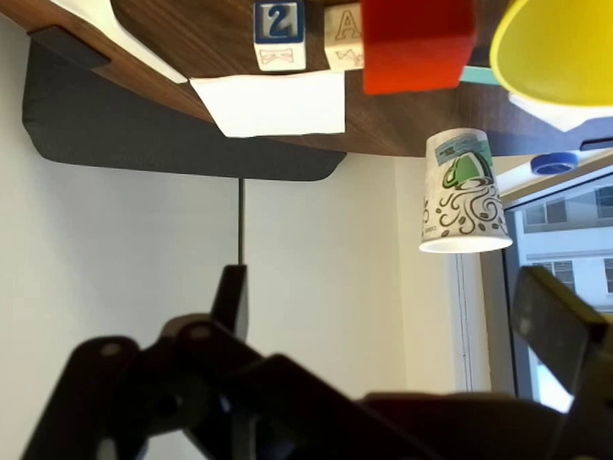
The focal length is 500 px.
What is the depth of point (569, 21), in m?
0.274
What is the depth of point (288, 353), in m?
1.671
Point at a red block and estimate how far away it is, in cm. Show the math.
Position in the image: (417, 15)
Endpoints: (363, 39), (476, 34)
Apparent size = sqrt((476 - 363)^2 + (39 - 34)^2) = 113 px
Actual size: about 2.9 cm
Distance from the camera = focal length * actual size / apparent size = 500 * 2.9 / 113 = 12.8 cm
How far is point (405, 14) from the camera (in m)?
0.131
